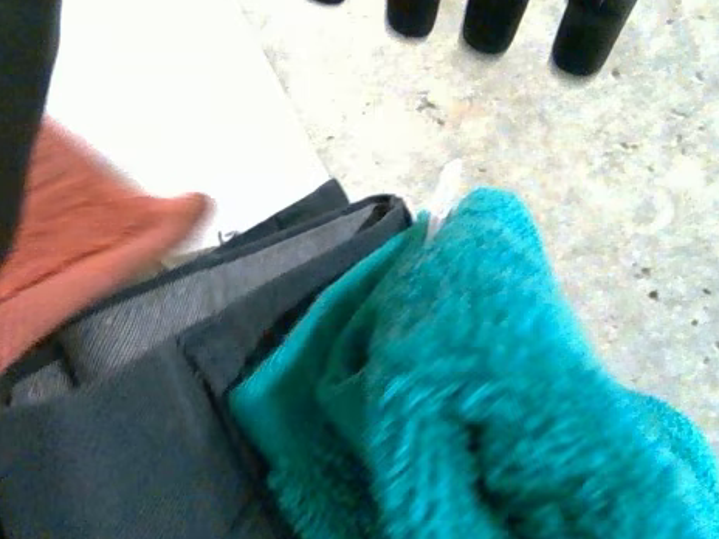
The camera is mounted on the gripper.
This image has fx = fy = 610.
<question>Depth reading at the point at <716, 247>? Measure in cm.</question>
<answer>52 cm</answer>
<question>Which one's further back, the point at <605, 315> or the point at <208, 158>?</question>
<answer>the point at <605, 315></answer>
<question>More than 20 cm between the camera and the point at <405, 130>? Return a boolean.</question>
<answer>true</answer>
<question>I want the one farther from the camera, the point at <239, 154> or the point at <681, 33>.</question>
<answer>the point at <681, 33></answer>
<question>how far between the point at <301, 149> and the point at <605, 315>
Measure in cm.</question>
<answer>30 cm</answer>
